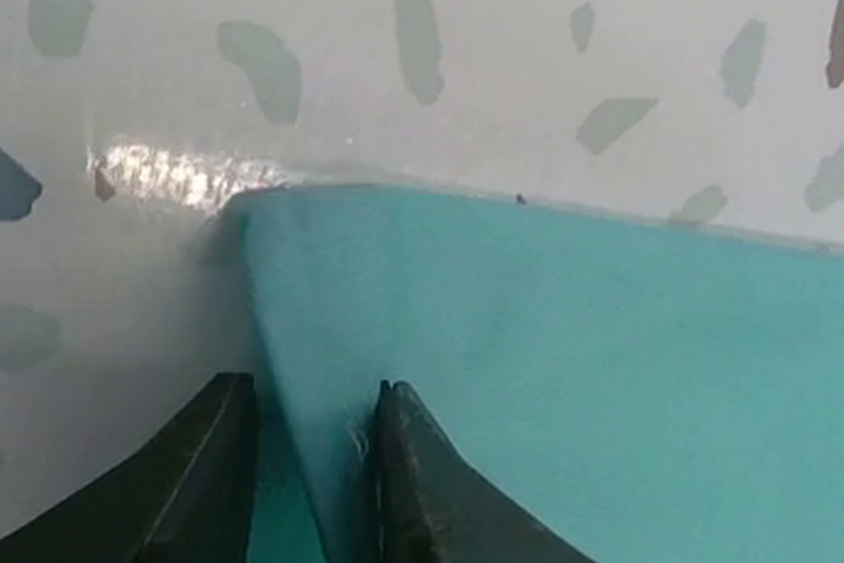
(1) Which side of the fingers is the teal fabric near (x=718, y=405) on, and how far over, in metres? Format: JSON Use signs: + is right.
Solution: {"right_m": 0.076}
